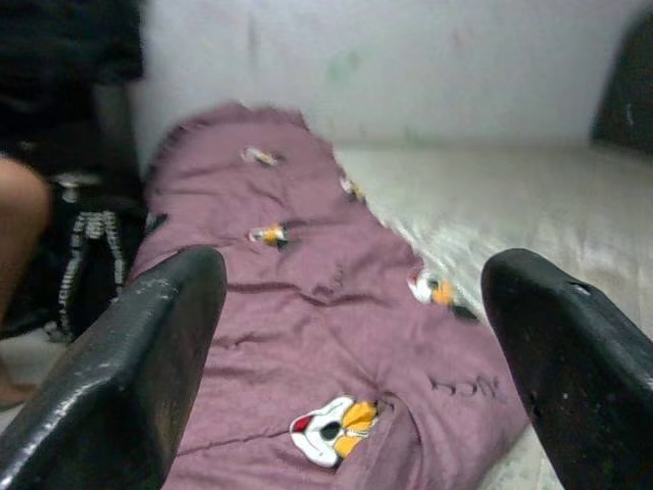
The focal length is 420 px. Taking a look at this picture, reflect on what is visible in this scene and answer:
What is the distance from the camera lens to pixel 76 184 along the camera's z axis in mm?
1028

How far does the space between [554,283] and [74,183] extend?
1175 mm

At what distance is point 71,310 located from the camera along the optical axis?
99.8 cm

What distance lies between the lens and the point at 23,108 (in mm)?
906

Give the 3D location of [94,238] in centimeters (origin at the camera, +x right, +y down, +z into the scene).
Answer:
(-57.5, -1.5, 101.0)

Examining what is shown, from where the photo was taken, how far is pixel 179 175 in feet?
3.384

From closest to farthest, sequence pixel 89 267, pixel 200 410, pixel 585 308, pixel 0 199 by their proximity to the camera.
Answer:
1. pixel 585 308
2. pixel 200 410
3. pixel 0 199
4. pixel 89 267

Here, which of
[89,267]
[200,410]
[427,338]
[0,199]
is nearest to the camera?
[200,410]

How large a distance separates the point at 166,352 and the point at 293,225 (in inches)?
29.62

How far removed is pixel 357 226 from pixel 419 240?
0.438ft

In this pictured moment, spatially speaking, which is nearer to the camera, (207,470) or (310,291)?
(207,470)

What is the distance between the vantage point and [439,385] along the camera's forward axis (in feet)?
1.301

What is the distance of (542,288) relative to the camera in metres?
0.076

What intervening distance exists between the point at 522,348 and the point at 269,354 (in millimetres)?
430

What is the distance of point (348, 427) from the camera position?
399 mm

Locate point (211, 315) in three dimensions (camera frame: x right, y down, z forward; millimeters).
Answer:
(-27, 16, 96)

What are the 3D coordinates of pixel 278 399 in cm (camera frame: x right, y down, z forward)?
(-5.3, 16.0, 42.8)

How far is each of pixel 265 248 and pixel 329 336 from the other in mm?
260

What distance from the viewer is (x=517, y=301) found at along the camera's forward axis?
8.5 centimetres

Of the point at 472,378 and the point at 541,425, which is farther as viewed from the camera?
the point at 472,378

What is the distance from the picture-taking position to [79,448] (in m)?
0.053

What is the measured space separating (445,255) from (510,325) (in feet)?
2.382

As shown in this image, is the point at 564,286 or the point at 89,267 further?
the point at 89,267
